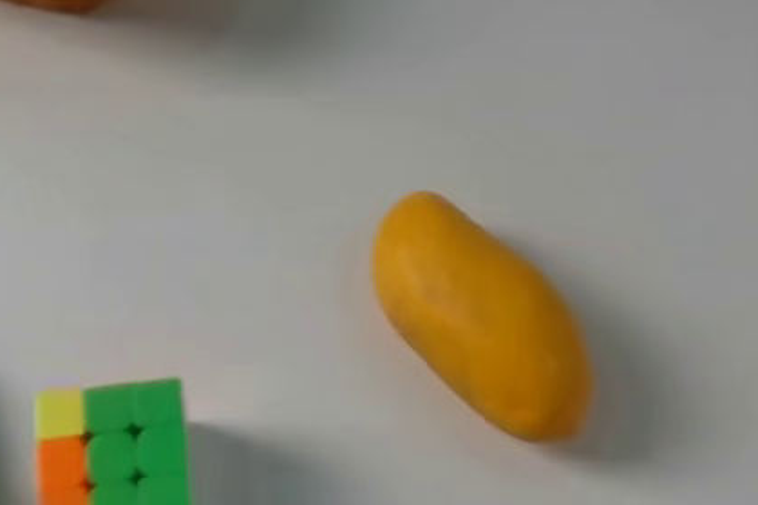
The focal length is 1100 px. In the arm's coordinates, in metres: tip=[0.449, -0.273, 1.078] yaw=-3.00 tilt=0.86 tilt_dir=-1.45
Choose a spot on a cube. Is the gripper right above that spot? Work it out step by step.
Cube: at (113, 469)
Going straight down, the gripper lands: below the image
Error right in the image: about -0.058 m
Error up in the image: about 0.062 m
Image right, in the arm's axes = (cos(yaw), sin(yaw)) = (cos(-3.00), sin(-3.00)) = (-0.990, -0.141)
Image up, in the arm's axes = (-sin(yaw), cos(yaw)) = (0.141, -0.990)
Move = error right * image right + error up * image up = -0.058 * (-0.990, -0.141) + 0.062 * (0.141, -0.990) = (0.066, -0.053) m
New position = tip + move = (0.449, -0.273) + (0.066, -0.053) = (0.515, -0.326) m
Length of the move = sqrt(0.066^2 + (-0.053)^2) = 0.085 m
Lined up (within 0.02 m)? 0.085 >= 0.02, so no
